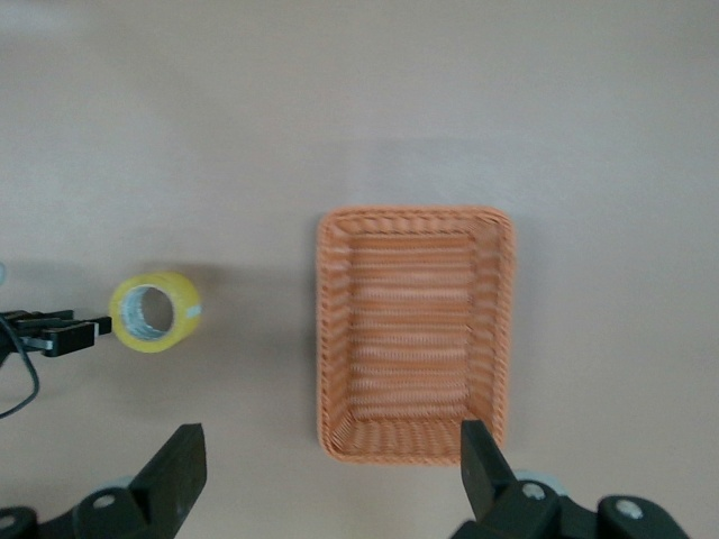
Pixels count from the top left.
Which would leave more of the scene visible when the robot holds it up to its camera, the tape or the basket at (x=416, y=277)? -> The tape
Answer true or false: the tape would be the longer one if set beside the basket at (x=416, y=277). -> False
